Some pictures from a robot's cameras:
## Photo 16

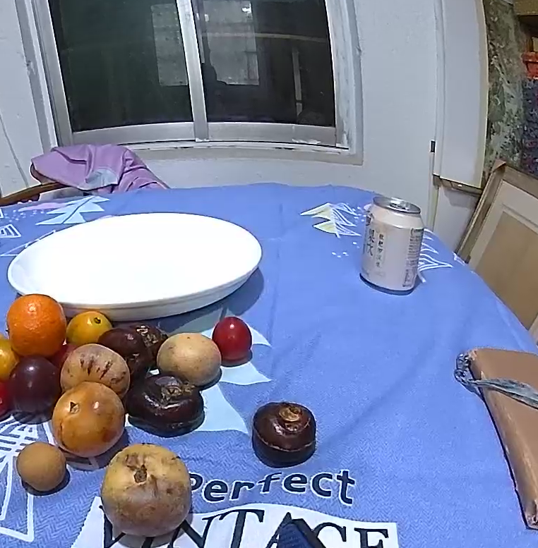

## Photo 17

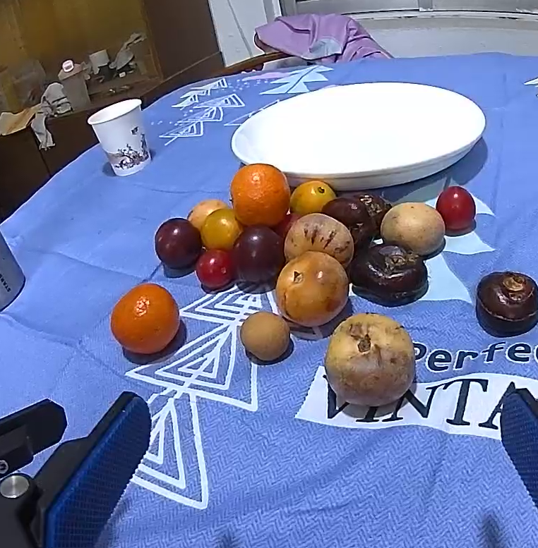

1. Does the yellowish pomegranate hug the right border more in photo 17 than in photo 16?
Yes.
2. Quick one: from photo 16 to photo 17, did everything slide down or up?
Up.
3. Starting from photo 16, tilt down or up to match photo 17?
Down.
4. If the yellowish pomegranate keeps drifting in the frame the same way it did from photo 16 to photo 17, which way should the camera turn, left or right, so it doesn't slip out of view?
Right.
